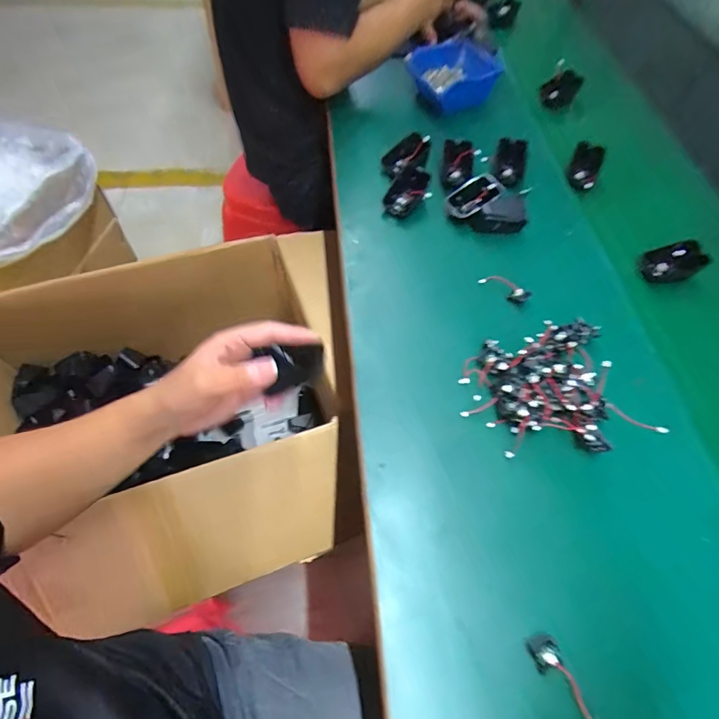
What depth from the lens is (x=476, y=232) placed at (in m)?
0.563

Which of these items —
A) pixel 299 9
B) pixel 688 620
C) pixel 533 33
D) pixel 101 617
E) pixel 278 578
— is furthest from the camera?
pixel 533 33

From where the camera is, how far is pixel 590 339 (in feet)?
1.552

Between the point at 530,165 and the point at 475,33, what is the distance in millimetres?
387

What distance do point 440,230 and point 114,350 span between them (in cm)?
59.6

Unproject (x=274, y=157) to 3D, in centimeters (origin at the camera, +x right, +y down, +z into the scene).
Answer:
(-14.2, -33.8, 71.6)

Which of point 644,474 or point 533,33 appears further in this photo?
point 533,33

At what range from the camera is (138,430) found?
0.370m

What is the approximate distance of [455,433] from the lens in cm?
43.0

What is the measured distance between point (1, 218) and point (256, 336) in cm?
54.6

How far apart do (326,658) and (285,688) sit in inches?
1.85

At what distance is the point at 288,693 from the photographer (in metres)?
0.407

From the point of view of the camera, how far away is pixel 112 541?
1.631 ft

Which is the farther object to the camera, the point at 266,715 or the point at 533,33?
the point at 533,33

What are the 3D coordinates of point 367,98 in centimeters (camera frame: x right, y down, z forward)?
(1.3, -42.6, 69.8)

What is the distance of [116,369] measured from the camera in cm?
75.4

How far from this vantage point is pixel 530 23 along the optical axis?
39.87 inches

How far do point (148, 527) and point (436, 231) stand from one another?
51.1 cm

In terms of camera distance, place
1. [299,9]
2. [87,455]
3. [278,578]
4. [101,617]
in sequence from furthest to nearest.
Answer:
[278,578] > [299,9] > [101,617] > [87,455]

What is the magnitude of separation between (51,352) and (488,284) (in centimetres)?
69.6

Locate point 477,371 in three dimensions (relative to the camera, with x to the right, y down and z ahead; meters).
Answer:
(0.127, 0.013, 0.457)

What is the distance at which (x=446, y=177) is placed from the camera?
1.994 ft

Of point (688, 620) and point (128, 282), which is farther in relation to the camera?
point (128, 282)
